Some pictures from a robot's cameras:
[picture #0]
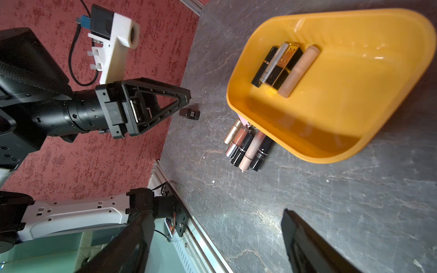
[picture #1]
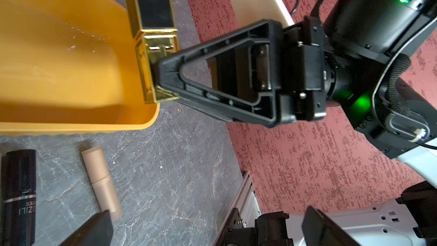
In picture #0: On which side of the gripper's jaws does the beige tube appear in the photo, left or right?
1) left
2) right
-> 2) right
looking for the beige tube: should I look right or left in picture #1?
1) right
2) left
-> 2) left
